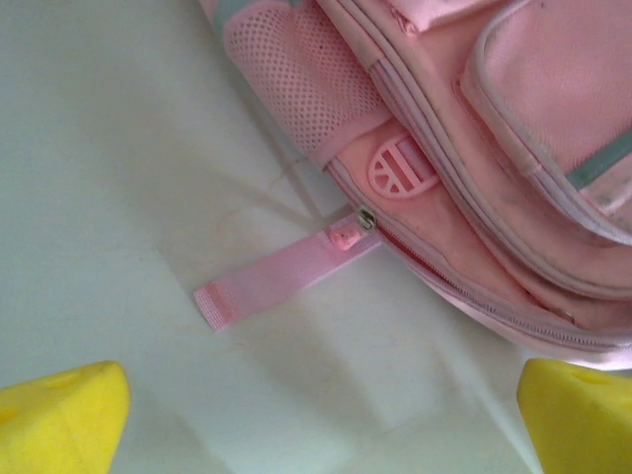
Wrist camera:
The distance from the surface at (159,93) to the surface at (111,51) is 1.4 in.
The distance from the surface at (146,400) to the surface at (197,63) is 7.6 in.
The distance from the surface at (433,366) to the surface at (553,217) is 4.3 in.
The surface at (433,366) sits 9.1 in from the camera.
From where the picture was taken, the surface at (111,51) is about 8.8 in away.
From the lens, the surface at (197,63) is about 9.2 in away.
